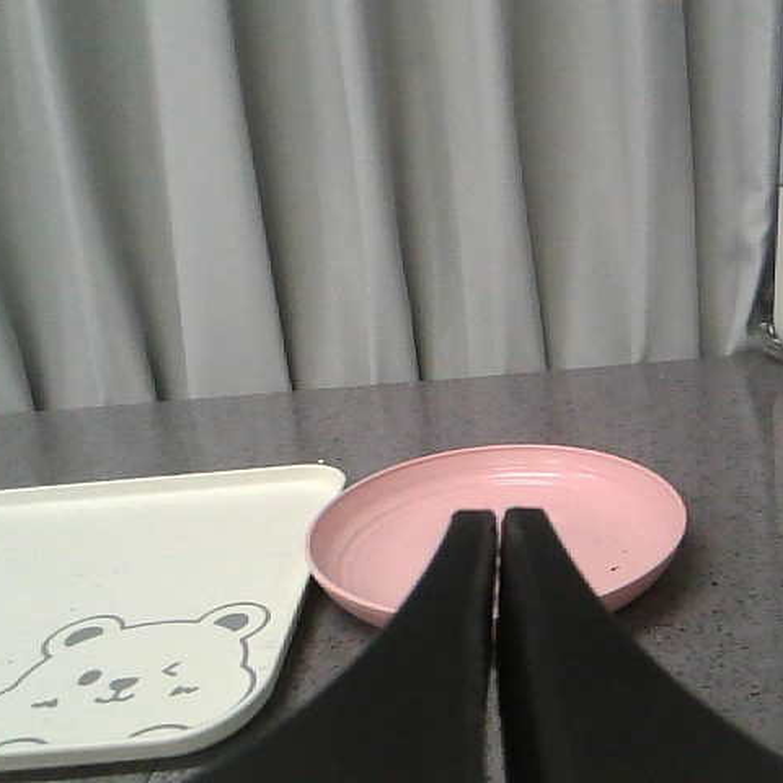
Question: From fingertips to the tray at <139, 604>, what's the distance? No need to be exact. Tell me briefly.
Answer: Estimated at 0.36m.

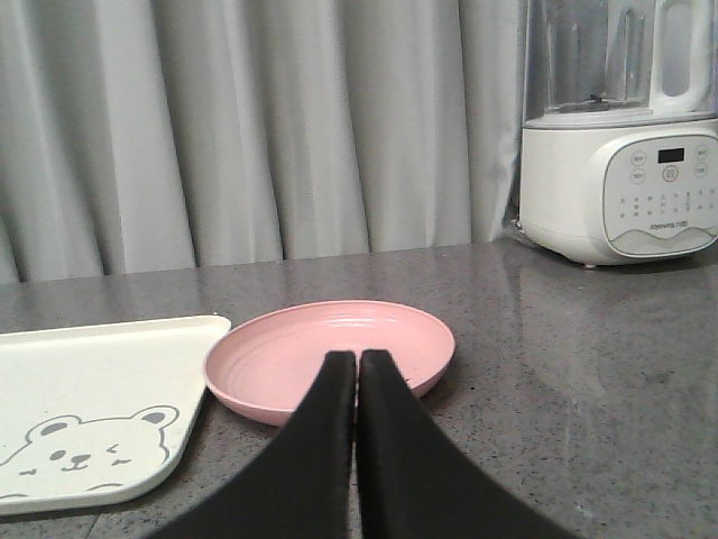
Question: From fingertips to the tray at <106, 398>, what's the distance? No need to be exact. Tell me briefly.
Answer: Estimated at 0.38m.

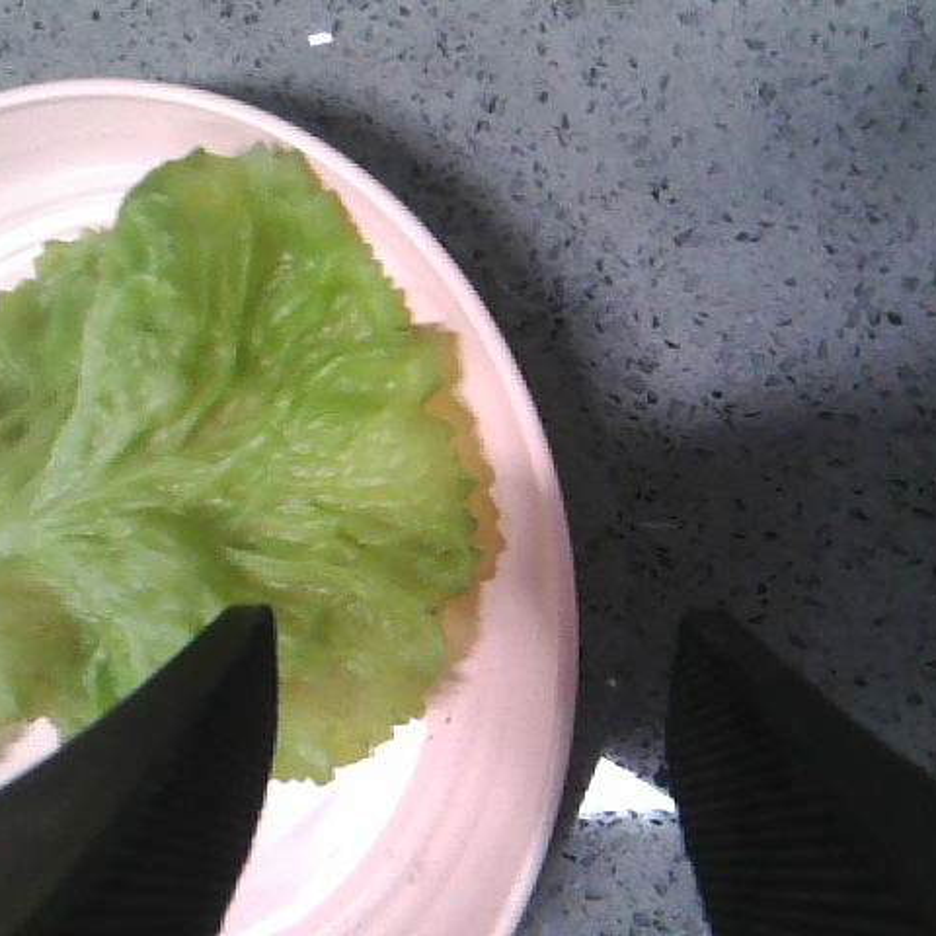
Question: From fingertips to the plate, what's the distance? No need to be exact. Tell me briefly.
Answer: Estimated at 0.07m.

